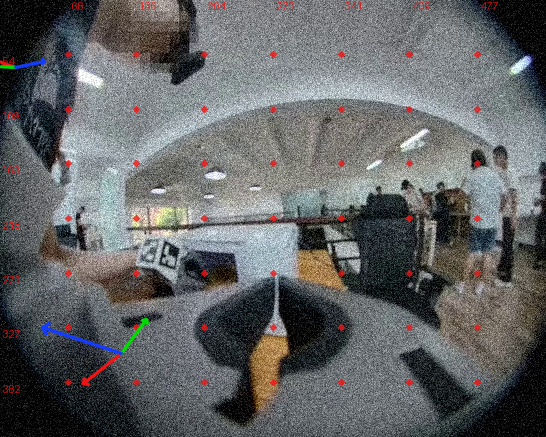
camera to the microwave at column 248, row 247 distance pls About 0.25 metres
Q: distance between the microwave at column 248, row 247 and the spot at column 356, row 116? About 4.01 metres
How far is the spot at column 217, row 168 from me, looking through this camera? About 3.11 metres
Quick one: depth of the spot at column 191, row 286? About 0.28 metres
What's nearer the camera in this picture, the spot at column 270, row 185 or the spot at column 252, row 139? The spot at column 252, row 139
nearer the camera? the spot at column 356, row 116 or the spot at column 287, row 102 The spot at column 287, row 102
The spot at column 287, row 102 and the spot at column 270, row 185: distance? About 4.41 metres
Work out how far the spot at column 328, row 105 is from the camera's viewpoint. About 1.04 metres
